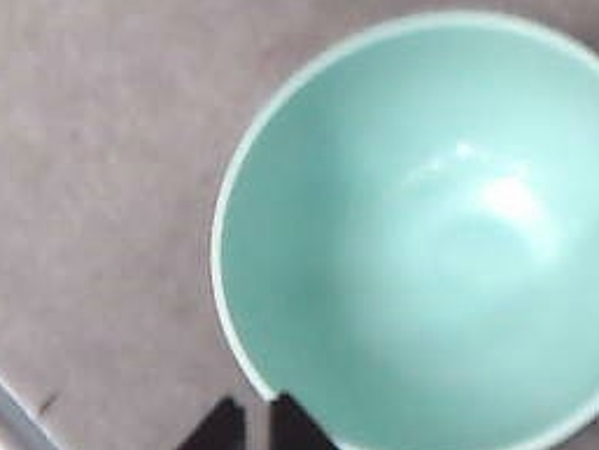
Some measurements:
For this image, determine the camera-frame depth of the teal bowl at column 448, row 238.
Approximately 32.2 centimeters.
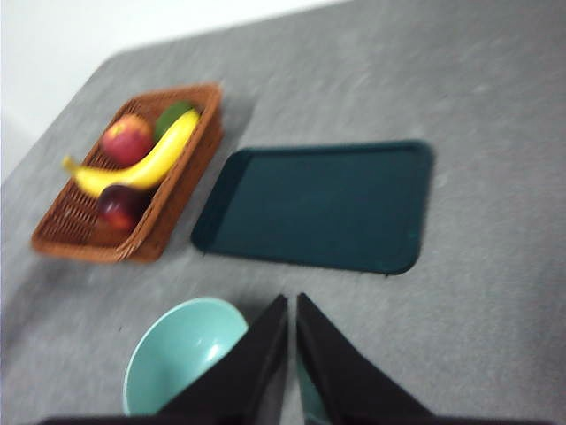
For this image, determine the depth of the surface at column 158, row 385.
Approximately 36.4 centimeters.
